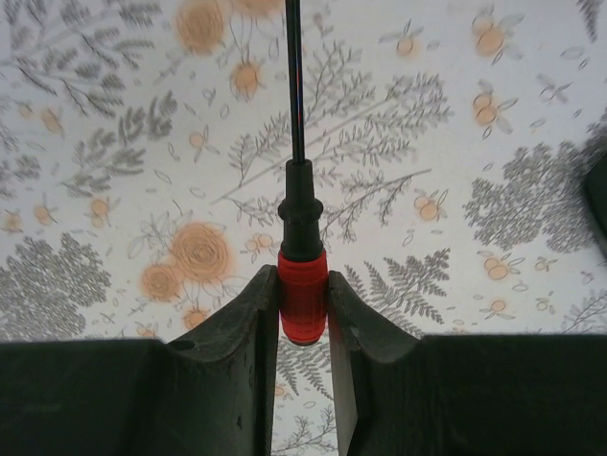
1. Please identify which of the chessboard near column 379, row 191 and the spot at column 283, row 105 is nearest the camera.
Not in view.
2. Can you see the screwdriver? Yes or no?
Yes.
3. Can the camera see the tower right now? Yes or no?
No.
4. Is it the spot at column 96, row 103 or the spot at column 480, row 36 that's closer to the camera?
The spot at column 480, row 36.
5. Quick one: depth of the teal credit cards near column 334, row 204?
Not visible.
